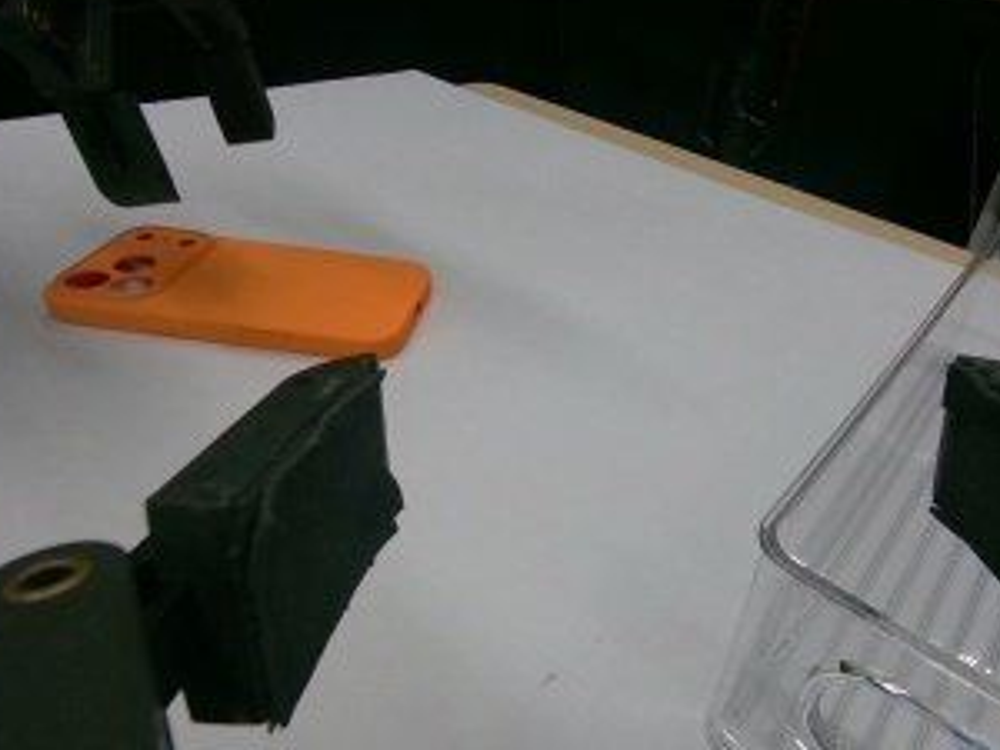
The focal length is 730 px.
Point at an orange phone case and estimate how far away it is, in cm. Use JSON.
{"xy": [175, 281], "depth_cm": 31.8}
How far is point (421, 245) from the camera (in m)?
0.398
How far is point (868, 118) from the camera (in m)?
1.789
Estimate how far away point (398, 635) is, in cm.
20.2
